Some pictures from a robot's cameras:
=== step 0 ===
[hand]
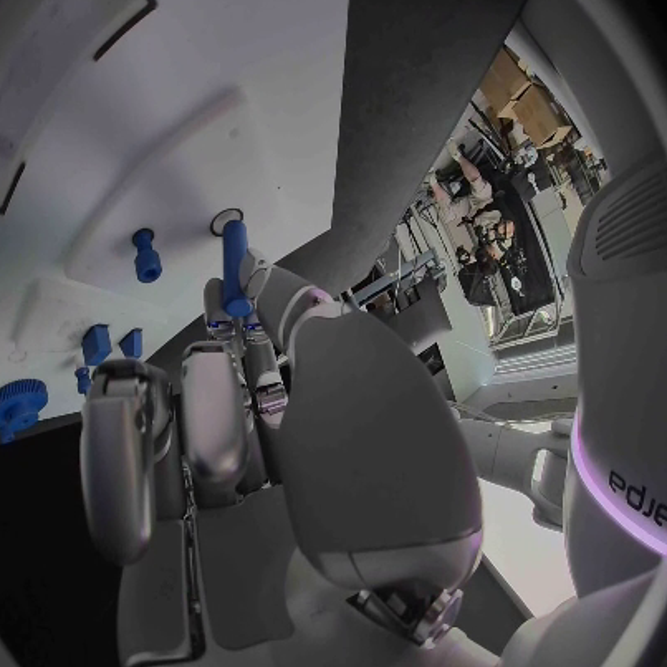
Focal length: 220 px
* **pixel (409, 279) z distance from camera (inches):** 57.4
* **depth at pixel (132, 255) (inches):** 3.4
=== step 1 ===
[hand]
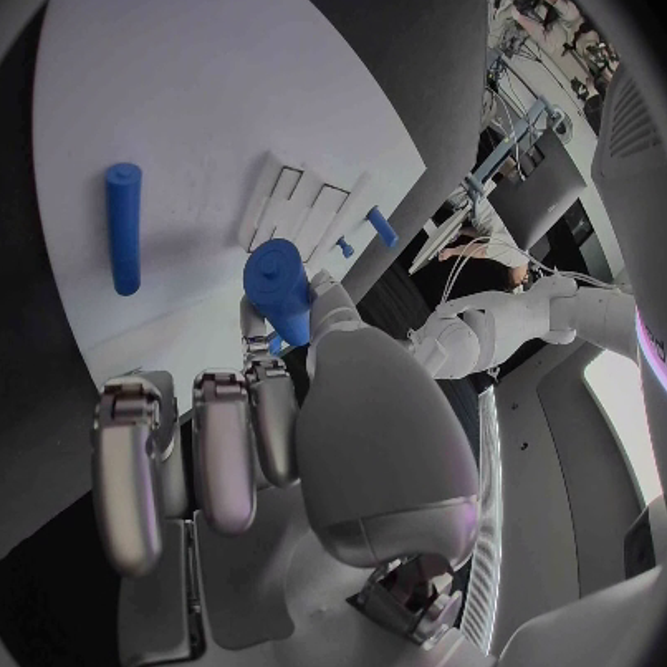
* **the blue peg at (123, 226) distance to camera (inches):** 2.2
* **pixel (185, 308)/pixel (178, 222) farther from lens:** pixel (185, 308)
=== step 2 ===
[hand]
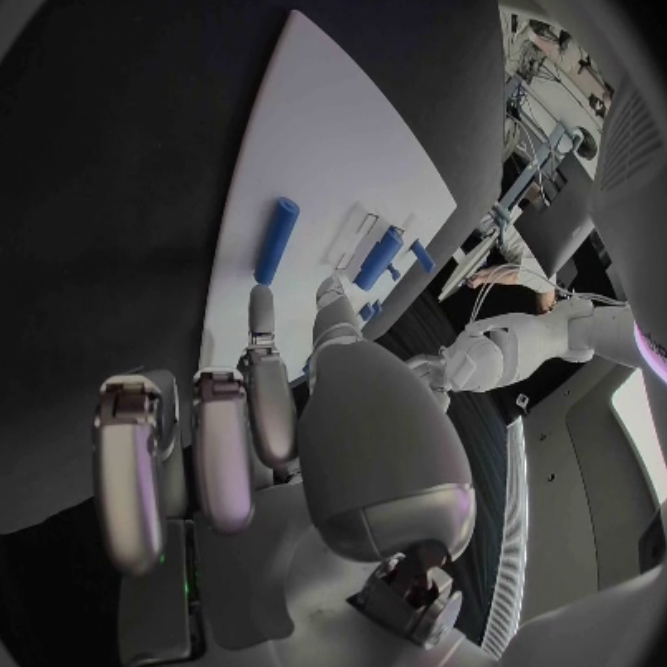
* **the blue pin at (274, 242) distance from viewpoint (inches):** 5.1
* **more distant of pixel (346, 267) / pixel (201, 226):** pixel (346, 267)
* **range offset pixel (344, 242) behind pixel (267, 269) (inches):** 2.2
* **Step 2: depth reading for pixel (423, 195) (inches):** 9.6
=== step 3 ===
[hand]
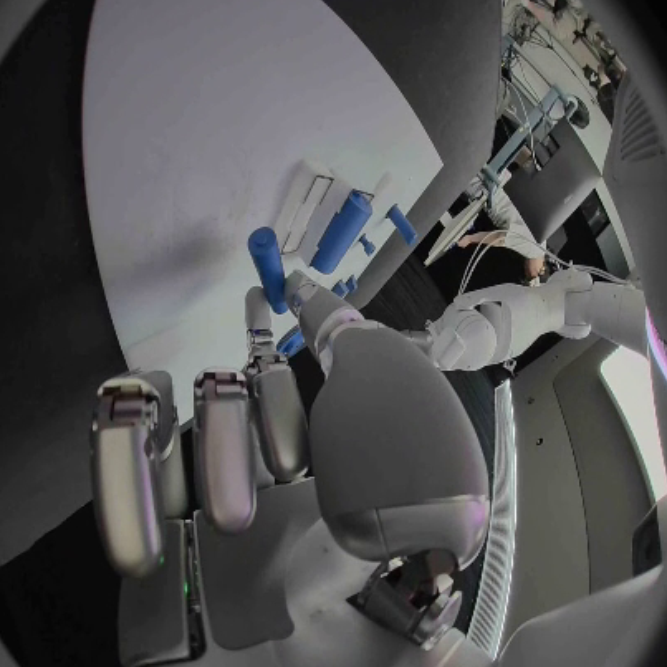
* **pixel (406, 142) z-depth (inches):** 7.2
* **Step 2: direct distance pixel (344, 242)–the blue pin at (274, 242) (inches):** 3.3
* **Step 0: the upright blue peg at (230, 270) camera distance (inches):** 4.2
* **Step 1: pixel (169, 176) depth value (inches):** 2.9
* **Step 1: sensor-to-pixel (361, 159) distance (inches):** 7.0
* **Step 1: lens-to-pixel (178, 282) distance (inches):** 4.8
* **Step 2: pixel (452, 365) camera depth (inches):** 16.0
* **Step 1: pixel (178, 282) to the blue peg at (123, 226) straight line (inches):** 2.7
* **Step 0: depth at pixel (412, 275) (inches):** 57.8
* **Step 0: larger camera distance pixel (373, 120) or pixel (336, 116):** pixel (373, 120)
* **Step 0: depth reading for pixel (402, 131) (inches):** 6.1
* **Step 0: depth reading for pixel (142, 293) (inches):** 4.6
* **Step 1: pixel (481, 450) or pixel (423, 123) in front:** pixel (423, 123)
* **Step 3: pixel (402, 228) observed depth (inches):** 10.0
